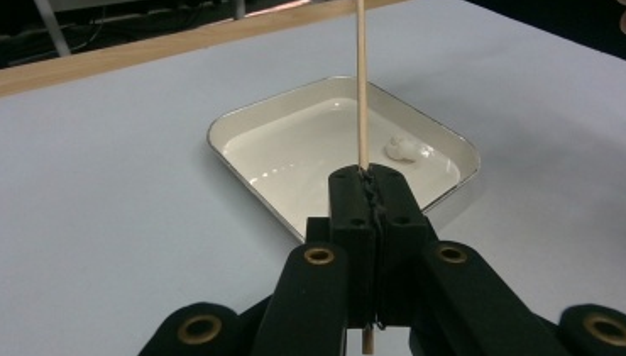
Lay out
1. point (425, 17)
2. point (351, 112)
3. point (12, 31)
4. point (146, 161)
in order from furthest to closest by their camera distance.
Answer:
1. point (12, 31)
2. point (425, 17)
3. point (351, 112)
4. point (146, 161)

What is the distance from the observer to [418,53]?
406mm

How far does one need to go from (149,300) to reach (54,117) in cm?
18.8

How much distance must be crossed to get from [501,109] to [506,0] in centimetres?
62.0

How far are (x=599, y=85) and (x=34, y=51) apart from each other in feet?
6.285

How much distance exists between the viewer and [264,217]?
8.82 inches

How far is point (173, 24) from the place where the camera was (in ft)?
6.014

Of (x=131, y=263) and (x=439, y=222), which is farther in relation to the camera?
(x=439, y=222)

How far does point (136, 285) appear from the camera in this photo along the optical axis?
187 millimetres

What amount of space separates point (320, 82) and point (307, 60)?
0.082 m

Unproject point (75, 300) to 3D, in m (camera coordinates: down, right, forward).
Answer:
(0.060, -0.115, 0.180)

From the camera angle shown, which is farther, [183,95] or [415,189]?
[183,95]

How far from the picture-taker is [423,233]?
7.7 centimetres

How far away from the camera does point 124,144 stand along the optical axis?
0.266 meters

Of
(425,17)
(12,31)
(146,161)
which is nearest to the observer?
(146,161)

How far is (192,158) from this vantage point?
0.260 m

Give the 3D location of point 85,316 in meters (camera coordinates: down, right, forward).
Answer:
(0.065, -0.107, 0.174)

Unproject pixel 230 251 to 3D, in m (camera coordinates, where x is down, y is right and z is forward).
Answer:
(0.041, -0.045, 0.204)

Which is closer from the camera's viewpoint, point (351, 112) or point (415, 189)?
point (415, 189)

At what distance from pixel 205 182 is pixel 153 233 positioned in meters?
0.048

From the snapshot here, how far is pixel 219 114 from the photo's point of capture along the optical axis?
0.300 metres

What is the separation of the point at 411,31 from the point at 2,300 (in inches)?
17.82

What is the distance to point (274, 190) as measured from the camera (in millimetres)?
238
